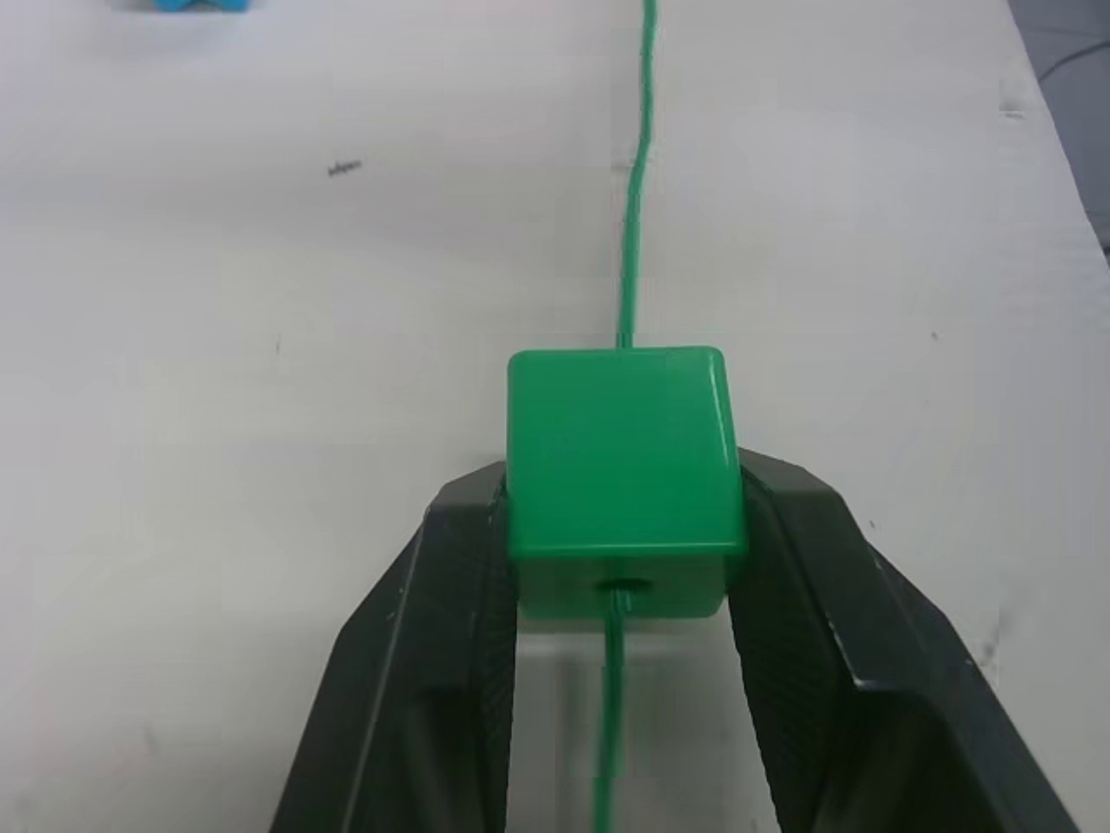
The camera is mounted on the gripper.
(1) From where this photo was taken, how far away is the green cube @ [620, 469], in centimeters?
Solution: around 8.3 cm
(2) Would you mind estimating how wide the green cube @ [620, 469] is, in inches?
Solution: around 1.1 in
